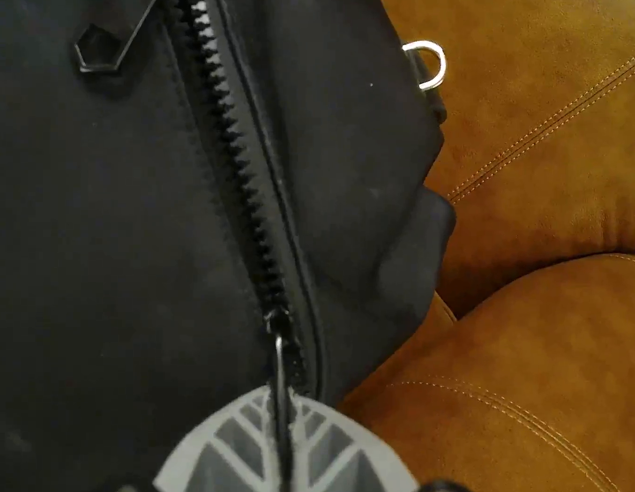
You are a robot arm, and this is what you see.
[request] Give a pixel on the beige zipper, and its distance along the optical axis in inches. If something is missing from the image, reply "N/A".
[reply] N/A
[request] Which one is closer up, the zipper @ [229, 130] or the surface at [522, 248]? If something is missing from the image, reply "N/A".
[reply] zipper @ [229, 130]
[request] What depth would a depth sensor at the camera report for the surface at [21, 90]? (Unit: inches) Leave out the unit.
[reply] 4.1
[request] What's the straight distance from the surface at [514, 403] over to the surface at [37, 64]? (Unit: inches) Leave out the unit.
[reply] 11.8
